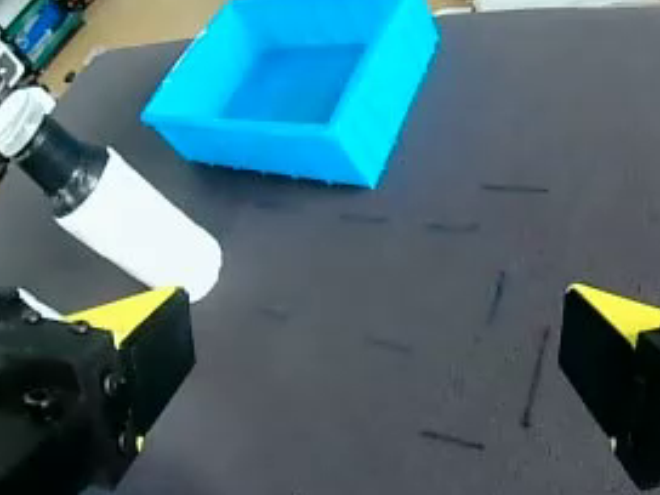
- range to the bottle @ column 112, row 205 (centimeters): 31.0
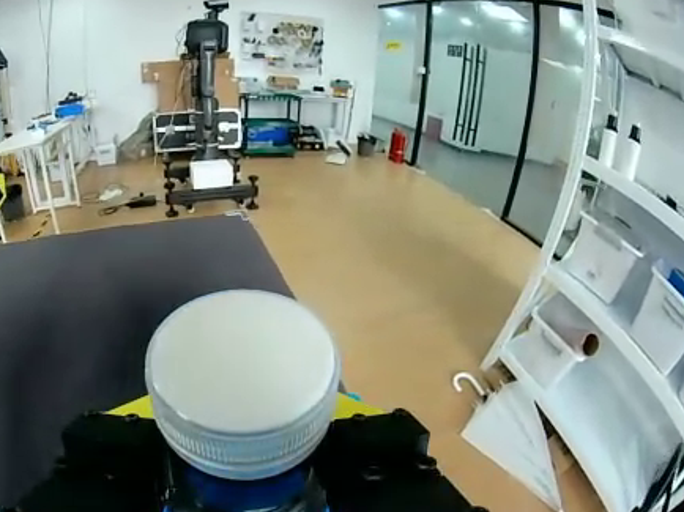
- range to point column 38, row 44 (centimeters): 202.0
